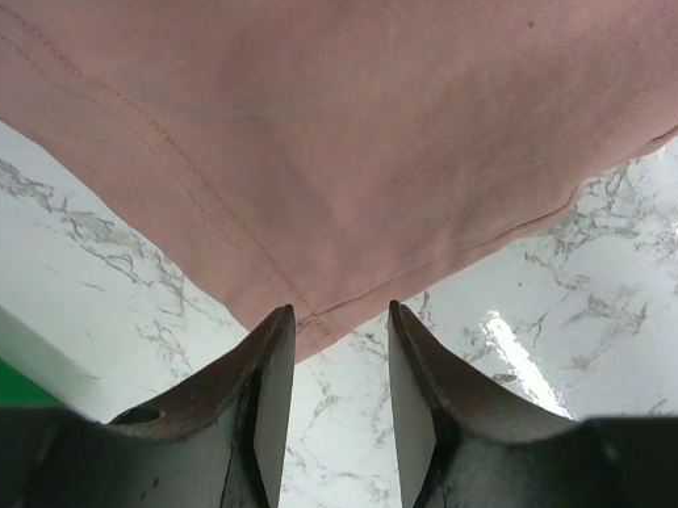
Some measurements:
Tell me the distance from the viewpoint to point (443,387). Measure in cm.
8.8 cm
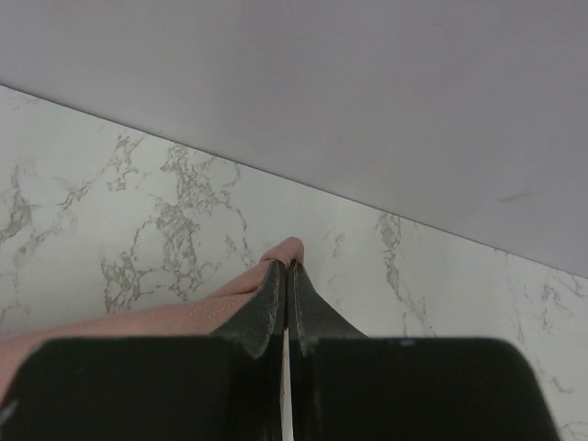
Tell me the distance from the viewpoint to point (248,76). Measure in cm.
17.7 cm
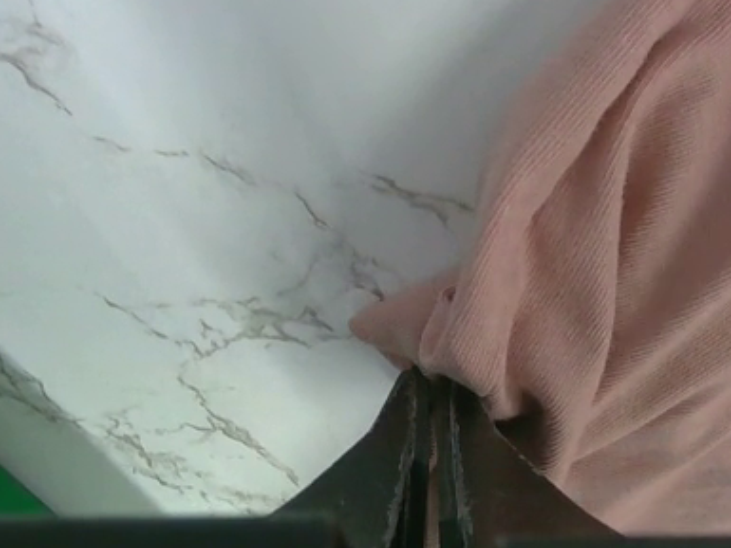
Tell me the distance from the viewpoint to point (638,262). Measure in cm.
13.1 cm
